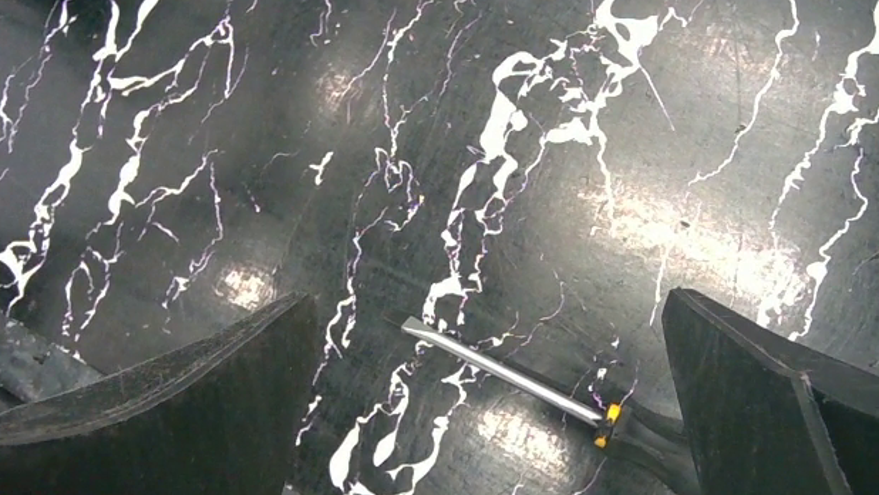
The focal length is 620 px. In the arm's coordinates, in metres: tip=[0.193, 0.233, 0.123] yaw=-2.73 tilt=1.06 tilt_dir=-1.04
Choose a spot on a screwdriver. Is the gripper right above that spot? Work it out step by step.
Screwdriver: pixel (508, 374)
Where the gripper would land: (529, 312)
Gap right in the image: about -0.008 m
Gap up in the image: about -0.025 m
Image right, in the arm's axes = (cos(yaw), sin(yaw)) = (cos(-2.73), sin(-2.73)) = (-0.916, -0.400)
Image up, in the arm's axes = (-sin(yaw), cos(yaw)) = (0.400, -0.916)
Move = gap right * image right + gap up * image up = -0.008 * (-0.916, -0.400) + (-0.025) * (0.400, -0.916) = (-0.003, 0.026) m
Target = tip + move = (0.193, 0.233) + (-0.003, 0.026) = (0.190, 0.259) m
Distance to move = sqrt((-0.003)^2 + 0.026^2) = 0.026 m
Lined up (within 0.02 m)? 0.026 >= 0.02, so no
